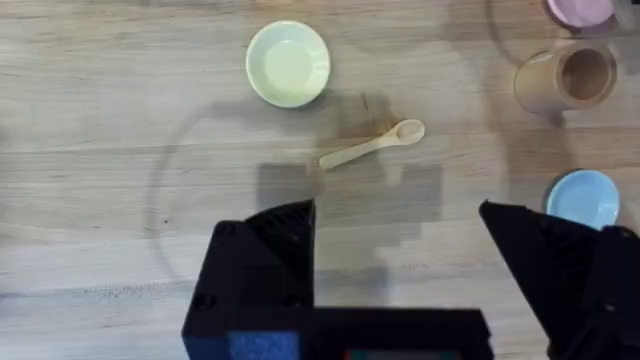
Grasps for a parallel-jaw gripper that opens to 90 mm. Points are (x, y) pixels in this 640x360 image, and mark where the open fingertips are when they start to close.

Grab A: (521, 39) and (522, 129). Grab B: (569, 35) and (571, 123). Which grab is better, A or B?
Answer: B

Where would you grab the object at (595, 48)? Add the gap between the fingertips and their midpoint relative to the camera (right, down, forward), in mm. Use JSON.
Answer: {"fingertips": [[555, 37], [566, 122]], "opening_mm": 80, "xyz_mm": [234, -99, 349]}

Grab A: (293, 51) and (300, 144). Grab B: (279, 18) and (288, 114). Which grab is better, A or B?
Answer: B

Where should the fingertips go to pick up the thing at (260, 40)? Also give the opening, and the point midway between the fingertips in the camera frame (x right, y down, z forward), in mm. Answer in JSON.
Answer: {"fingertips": [[241, 69], [334, 64]], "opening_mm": 90, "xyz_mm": [-28, -114, 354]}

